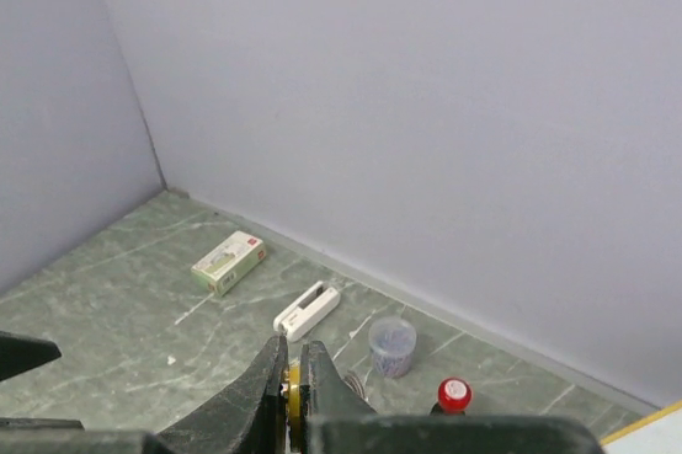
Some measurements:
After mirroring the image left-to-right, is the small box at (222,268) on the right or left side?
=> right
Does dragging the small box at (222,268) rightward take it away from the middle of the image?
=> no
